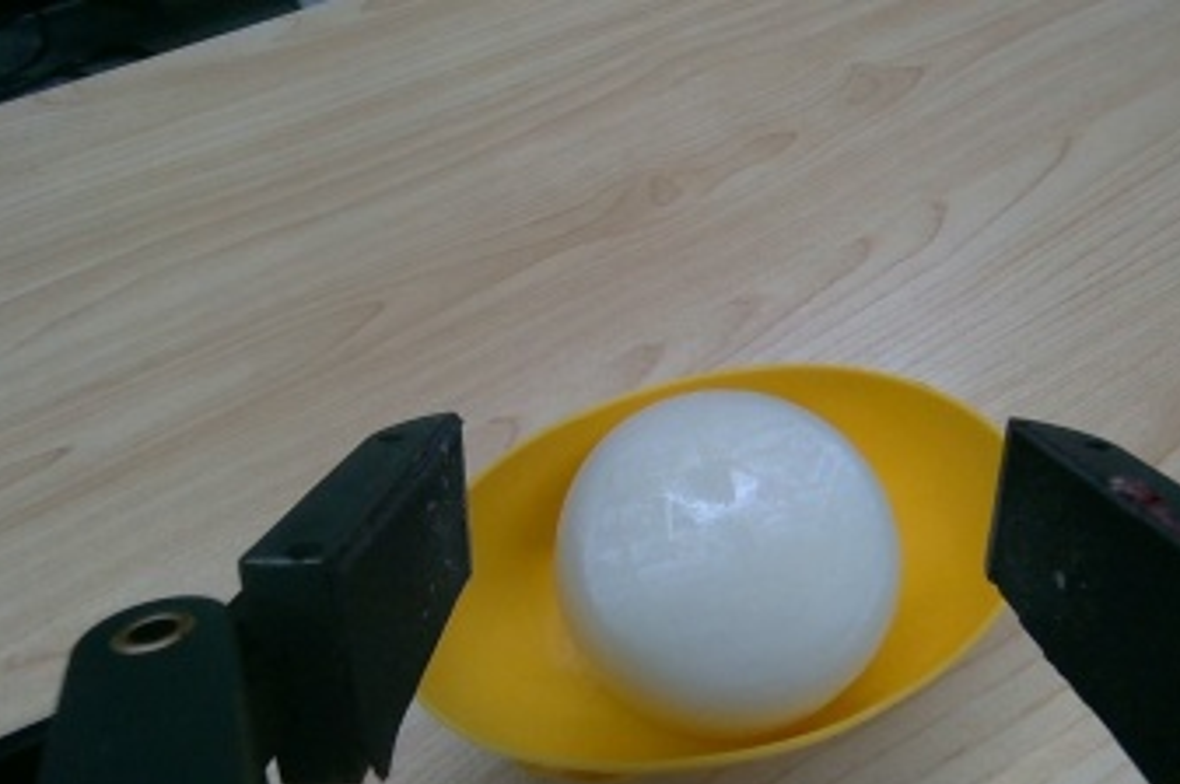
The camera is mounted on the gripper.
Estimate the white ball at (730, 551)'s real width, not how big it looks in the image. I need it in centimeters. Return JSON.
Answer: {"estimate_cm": 6.2}
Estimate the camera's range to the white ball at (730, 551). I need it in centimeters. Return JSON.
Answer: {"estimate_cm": 13.5}
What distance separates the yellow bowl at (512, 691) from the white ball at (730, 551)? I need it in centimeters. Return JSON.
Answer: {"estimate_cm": 5.3}
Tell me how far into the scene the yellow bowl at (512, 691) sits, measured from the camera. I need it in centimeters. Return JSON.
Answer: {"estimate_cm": 14.9}
